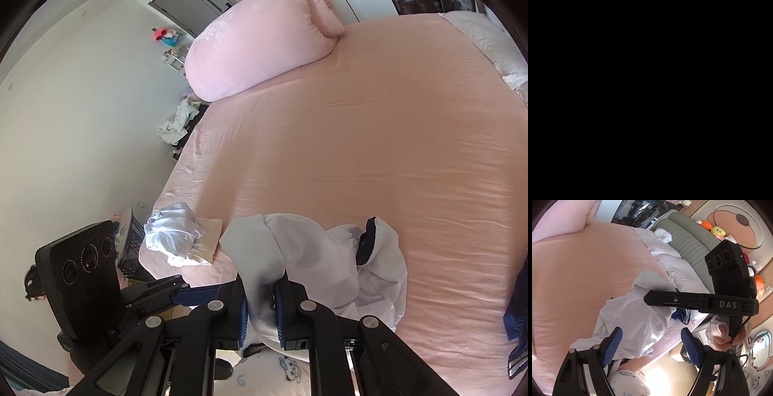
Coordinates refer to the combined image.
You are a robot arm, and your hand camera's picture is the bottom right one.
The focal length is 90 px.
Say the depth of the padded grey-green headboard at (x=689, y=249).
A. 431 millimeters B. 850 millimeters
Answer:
B
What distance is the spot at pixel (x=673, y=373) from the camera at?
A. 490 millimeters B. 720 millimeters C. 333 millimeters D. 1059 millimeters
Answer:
B
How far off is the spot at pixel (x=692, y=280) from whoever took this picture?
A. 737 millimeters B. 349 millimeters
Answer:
A
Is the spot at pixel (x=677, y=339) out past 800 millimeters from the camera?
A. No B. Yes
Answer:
A
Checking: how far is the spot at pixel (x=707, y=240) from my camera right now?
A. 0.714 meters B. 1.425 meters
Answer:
A
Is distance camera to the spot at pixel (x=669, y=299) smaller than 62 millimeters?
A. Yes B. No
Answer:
B
